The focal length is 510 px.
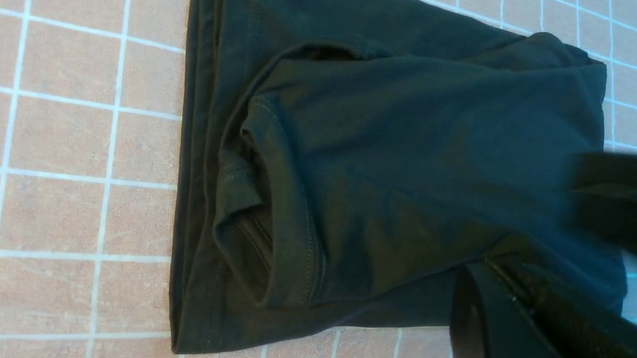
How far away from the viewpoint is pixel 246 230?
11.39 inches

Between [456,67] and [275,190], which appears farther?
[456,67]

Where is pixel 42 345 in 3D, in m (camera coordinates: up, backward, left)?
(-0.082, -0.250, 0.136)

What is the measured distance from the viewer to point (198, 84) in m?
0.296

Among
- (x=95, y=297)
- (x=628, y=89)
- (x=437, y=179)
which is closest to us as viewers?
(x=95, y=297)

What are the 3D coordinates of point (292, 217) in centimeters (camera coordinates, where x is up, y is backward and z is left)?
(-2.2, -29.1, 1.5)

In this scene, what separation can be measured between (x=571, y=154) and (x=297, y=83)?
0.252 m

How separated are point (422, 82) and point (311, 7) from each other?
0.298 feet

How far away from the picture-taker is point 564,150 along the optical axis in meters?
0.424

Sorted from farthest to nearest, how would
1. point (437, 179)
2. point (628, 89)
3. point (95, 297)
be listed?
point (628, 89)
point (437, 179)
point (95, 297)

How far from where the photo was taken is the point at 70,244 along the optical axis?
0.261m

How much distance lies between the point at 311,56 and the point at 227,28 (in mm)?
55

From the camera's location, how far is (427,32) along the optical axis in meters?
0.385

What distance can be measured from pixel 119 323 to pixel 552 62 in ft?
1.245

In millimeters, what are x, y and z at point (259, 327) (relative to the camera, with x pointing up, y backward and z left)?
(-86, -297, 34)

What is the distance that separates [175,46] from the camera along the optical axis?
0.298m

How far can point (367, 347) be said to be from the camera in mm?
340

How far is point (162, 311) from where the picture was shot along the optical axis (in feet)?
0.916

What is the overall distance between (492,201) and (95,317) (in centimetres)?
27.3

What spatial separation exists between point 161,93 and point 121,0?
5.6 centimetres

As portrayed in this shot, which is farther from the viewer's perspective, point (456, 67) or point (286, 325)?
point (456, 67)

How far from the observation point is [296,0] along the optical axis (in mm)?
328

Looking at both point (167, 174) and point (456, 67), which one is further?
point (456, 67)
